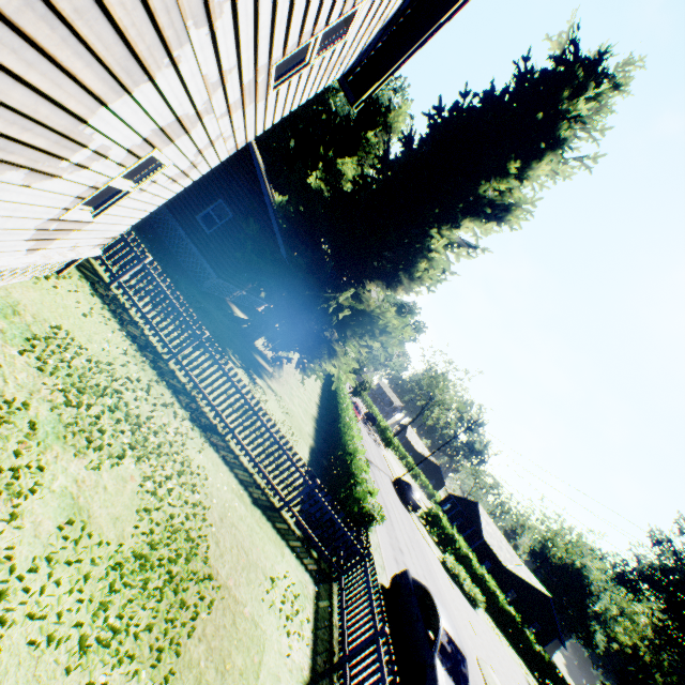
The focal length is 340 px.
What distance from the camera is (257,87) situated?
16.2ft

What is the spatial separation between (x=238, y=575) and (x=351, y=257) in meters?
14.4

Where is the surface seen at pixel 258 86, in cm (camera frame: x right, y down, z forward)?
(-121, -370, 494)

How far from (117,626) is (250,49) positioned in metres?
6.61

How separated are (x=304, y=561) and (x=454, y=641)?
17.9ft

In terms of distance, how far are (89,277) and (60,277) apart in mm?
1212

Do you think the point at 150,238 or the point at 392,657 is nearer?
the point at 392,657

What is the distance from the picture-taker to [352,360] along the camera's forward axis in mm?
18672

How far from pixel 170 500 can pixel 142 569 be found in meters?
1.34

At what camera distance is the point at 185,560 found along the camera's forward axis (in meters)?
5.35

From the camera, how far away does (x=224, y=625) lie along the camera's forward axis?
17.0 feet

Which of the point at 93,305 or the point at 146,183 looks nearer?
the point at 146,183

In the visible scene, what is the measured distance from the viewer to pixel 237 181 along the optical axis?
679 inches

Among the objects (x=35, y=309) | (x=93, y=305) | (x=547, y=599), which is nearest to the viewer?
(x=35, y=309)

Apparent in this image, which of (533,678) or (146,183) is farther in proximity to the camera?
(533,678)

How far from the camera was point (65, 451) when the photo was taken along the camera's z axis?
474 centimetres

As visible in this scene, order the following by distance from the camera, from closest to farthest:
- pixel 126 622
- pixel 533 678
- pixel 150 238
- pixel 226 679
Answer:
pixel 126 622 → pixel 226 679 → pixel 150 238 → pixel 533 678

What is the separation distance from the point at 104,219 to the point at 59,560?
16.5 feet

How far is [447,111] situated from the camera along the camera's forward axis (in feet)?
58.1

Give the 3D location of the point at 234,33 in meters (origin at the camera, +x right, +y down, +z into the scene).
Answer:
(-1.05, -3.01, 3.34)

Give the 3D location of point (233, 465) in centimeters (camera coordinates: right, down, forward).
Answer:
(-275, 310, 866)

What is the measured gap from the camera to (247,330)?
1898 centimetres

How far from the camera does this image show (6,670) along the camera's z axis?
2910mm
